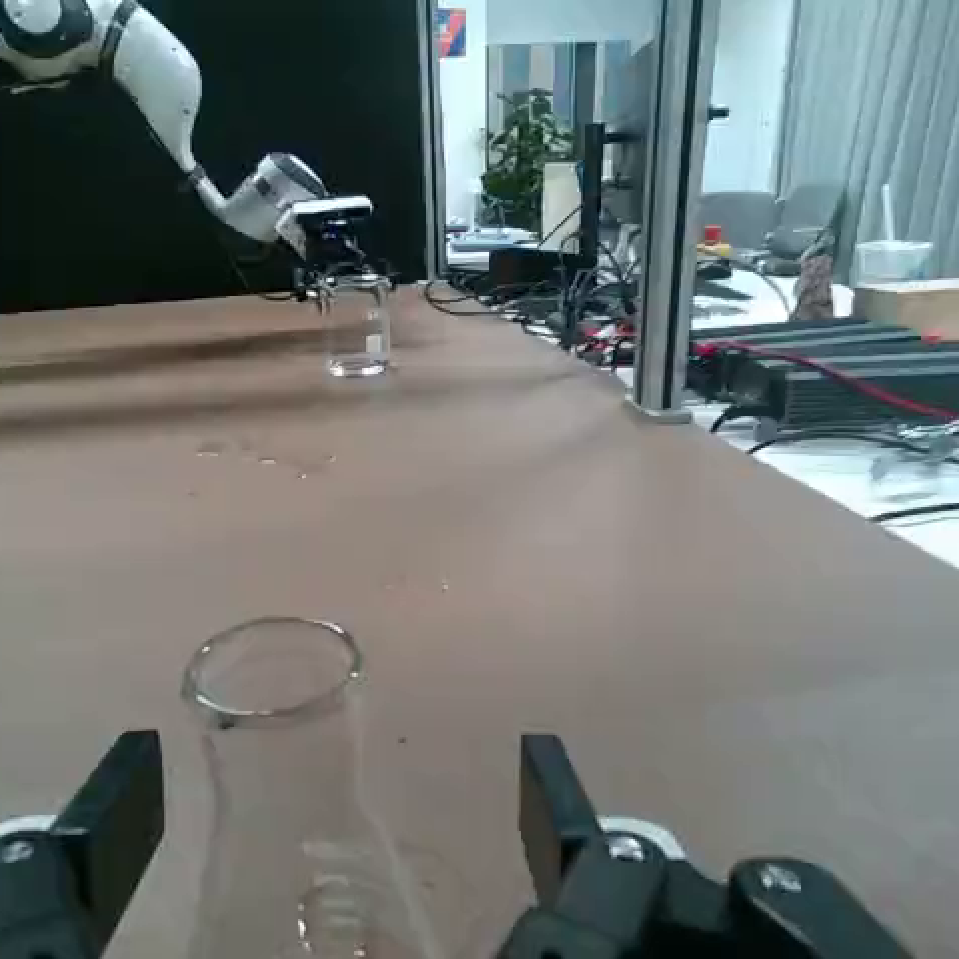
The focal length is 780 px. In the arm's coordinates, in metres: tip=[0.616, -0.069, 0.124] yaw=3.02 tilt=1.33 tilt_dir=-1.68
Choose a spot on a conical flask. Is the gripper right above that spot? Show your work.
Conical flask: at (308, 880)
Going straight down, the gripper lands: below the image
Offset right in the image: about -0.026 m
Offset up in the image: about 0.080 m
Image right, in the arm's axes = (cos(yaw), sin(yaw)) = (cos(3.02), sin(3.02)) = (-0.993, 0.121)
Image up, in the arm's axes = (-sin(yaw), cos(yaw)) = (-0.121, -0.993)
Move = offset right * image right + offset up * image up = -0.026 * (-0.993, 0.121) + 0.080 * (-0.121, -0.993) = (0.016, -0.083) m
New position = tip + move = (0.616, -0.069) + (0.016, -0.083) = (0.632, -0.152) m
Length of the move = sqrt(0.016^2 + (-0.083)^2) = 0.085 m
Lined up (within 0.02 m)? 0.085 >= 0.02, so no
